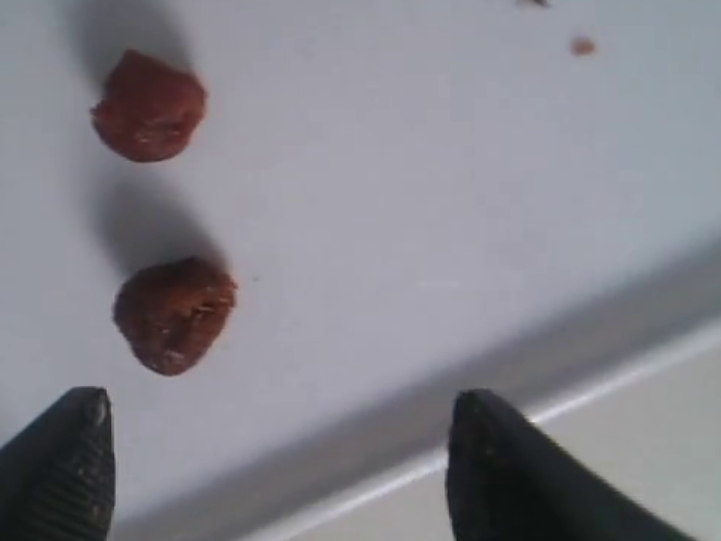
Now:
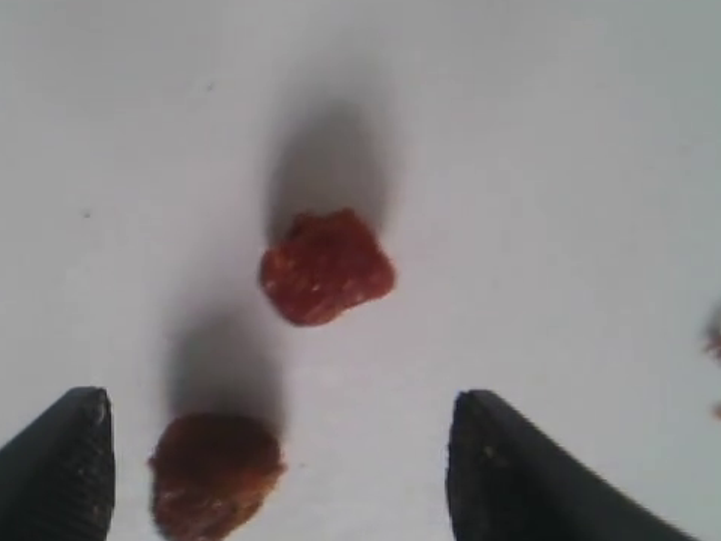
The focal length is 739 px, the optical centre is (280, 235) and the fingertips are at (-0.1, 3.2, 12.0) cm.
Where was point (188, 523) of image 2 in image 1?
[162, 349]
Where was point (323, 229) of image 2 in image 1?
[127, 77]
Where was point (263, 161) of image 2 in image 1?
[71, 55]
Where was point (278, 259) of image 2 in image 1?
[102, 118]
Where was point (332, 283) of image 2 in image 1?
[157, 115]
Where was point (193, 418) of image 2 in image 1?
[137, 278]
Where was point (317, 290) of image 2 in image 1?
[145, 126]
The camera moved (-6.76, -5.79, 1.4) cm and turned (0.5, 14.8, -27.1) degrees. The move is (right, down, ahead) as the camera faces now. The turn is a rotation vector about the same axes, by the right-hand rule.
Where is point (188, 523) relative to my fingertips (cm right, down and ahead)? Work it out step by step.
Match in image 1: (162, 349)
Lens distortion: small
Without the rotation = (162, 349) rotated by (-0.5, -14.8, 27.1) degrees = (-86, 246)
Parallax in y = 246 - 523 = -277 px
Pixels from centre = 246 - 235 = 11 px
Depth = (focal length * move down - pixels from centre * move ahead) / parallax = (739 * (-5.79) - 11 * 1.4) / (-277) = (-4278.81 - 15.4) / (-277) = -4294.21 / (-277) = 15.5 cm
Right of the camera = (x - centre x) * depth / focal length = (188 - 280) * 15.5 / 739 = -1.9 cm
Down from the camera = (y - centre y) * depth / focal length = (523 - 235) * 15.5 / 739 = 6.0 cm
From the fingertips = (right, down, depth) - fingertips = (-1.9, 6.0, 15.5) - (-0.1, 3.2, 12.0) = (-1.8, 2.8, 3.5) cm
Is that point where the fingertips would close? no
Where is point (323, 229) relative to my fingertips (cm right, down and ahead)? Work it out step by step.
Match in image 1: (127, 77)
Lens distortion: small
Without the rotation = (127, 77) rotated by (-0.5, -14.8, 27.1) degrees = (18, -31)
Parallax in x = 18 - 323 = -305 px
Pixels from centre = 18 - 280 = -262 px
Depth = (focal length * move right - pixels from centre * move ahead) / parallax = (739 * (-6.76) - (-262) * 1.4) / (-305) = (-4995.64 - (-366.8)) / (-305) = -4628.84 / (-305) = 15.2 cm
Right of the camera = (x - centre x) * depth / focal length = (323 - 280) * 15.2 / 739 = 0.9 cm
Down from the camera = (y - centre y) * depth / focal length = (229 - 235) * 15.2 / 739 = -0.1 cm
From the fingertips = (right, down, depth) - fingertips = (0.9, -0.1, 15.2) - (-0.1, 3.2, 12.0) = (1.0, -3.3, 3.2) cm
Is that point where the fingertips would close? no
